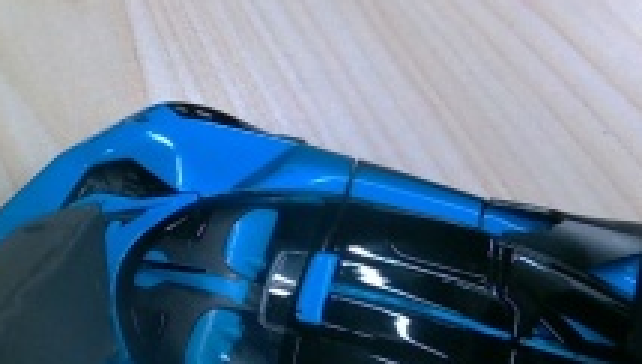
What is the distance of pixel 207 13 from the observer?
172mm

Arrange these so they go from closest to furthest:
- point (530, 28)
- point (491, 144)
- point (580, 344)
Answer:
point (580, 344)
point (491, 144)
point (530, 28)

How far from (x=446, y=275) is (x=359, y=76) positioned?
3.08 inches

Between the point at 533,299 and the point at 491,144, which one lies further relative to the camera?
the point at 491,144

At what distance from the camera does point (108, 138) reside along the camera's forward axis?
0.12 m

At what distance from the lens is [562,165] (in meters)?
0.15

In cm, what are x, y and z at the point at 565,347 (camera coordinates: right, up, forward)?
(3.6, -2.4, 9.4)

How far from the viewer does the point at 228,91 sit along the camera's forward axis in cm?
15.8

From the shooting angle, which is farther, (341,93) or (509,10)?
(509,10)

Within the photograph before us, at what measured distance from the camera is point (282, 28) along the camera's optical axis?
170 mm

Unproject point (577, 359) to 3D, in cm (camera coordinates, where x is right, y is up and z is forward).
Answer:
(3.7, -2.6, 9.3)

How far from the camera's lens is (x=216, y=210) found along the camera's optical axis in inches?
4.42

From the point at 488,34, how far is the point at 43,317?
139mm

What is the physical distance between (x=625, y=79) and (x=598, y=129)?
21mm

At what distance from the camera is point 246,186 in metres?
0.12

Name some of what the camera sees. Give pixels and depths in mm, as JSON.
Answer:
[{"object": "car", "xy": [338, 338], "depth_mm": 90}]

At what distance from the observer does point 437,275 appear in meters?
0.10

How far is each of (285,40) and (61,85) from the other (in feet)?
0.18
